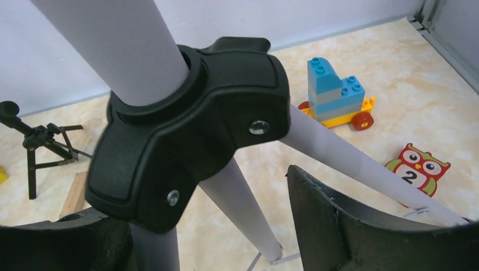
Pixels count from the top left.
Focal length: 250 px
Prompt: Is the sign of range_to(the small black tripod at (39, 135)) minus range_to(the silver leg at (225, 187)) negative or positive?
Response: Positive.

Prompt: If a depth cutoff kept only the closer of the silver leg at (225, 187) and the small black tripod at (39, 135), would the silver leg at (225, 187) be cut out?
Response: No.

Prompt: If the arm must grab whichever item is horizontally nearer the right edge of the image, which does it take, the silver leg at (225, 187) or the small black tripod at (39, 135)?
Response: The silver leg.

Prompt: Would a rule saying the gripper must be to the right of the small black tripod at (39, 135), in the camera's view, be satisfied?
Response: Yes.

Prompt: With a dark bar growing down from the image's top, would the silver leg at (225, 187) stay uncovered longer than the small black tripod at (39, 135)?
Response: Yes.

